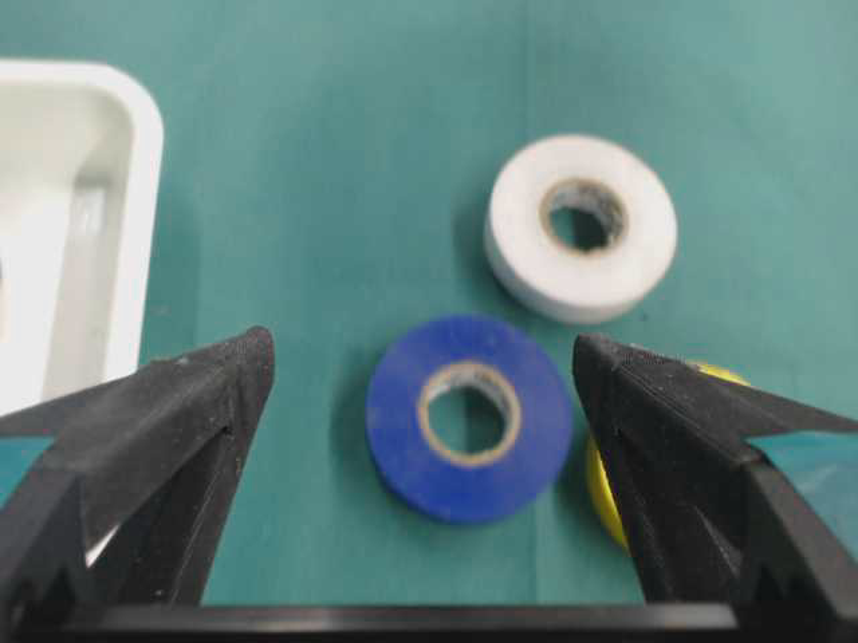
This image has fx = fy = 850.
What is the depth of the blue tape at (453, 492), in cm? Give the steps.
True size: about 7.5 cm
Opposite edges: (469, 316), (469, 521)
Size in the image = 521 - 316 = 205 px
Depth = focal length * true size / size in the image = 850 * 7.5 / 205 = 31.1 cm
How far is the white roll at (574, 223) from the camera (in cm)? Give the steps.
True size: about 7.7 cm
Opposite edges: (510, 159), (646, 295)
Size in the image = sqrt((646 - 510)^2 + (295 - 159)^2) = 192 px
Depth = focal length * true size / size in the image = 850 * 7.7 / 192 = 34.1 cm
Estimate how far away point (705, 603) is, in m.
0.122
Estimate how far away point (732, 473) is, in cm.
10.1
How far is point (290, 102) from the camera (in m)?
0.371
